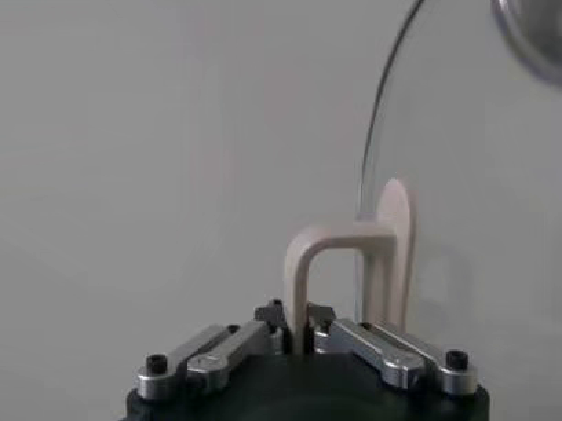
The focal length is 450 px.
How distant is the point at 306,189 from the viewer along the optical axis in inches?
22.75

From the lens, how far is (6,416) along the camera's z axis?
70.3 cm

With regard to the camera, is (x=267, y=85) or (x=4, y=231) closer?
(x=267, y=85)

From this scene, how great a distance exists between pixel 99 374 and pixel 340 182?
0.457m

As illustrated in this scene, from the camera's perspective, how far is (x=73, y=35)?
55.8 cm

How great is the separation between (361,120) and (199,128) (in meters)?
0.203

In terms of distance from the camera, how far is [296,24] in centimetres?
53.3

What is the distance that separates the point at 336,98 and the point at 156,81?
0.226 meters

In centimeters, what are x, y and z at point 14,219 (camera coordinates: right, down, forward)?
(-37.6, 1.3, 62.4)

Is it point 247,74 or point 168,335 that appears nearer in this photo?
point 247,74

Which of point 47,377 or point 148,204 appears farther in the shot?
point 47,377

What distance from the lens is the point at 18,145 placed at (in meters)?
0.598

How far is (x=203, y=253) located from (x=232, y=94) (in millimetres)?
214

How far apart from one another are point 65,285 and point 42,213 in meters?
0.108

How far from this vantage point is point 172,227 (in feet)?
1.986

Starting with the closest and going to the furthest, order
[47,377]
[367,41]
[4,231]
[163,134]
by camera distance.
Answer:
1. [367,41]
2. [163,134]
3. [4,231]
4. [47,377]

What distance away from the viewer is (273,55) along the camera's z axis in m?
0.543

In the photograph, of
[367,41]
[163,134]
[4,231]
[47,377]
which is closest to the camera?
[367,41]

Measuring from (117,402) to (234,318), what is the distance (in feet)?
0.769

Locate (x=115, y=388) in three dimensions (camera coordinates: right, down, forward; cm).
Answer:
(-24.9, 26.7, 67.1)

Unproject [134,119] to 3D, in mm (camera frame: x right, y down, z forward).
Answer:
(-189, -118, 576)

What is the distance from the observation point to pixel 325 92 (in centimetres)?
54.9

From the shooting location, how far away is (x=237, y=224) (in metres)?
0.596
